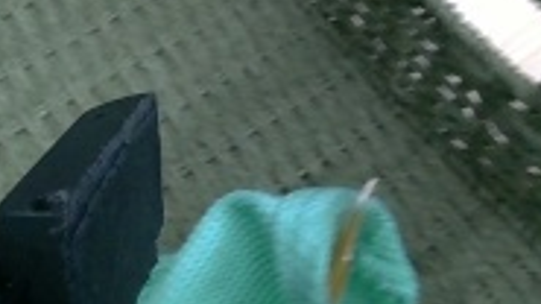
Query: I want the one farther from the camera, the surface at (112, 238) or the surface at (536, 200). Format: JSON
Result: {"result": "surface at (536, 200)"}
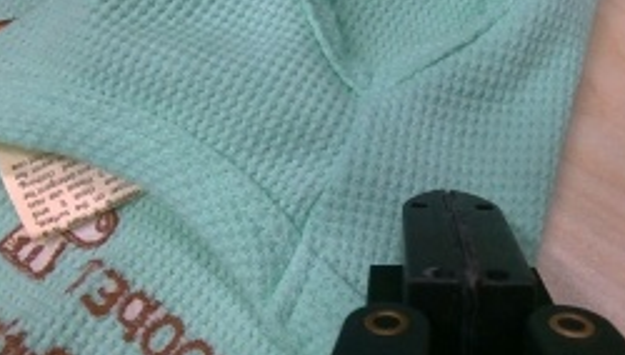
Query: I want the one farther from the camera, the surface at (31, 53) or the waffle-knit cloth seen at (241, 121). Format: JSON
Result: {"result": "surface at (31, 53)"}
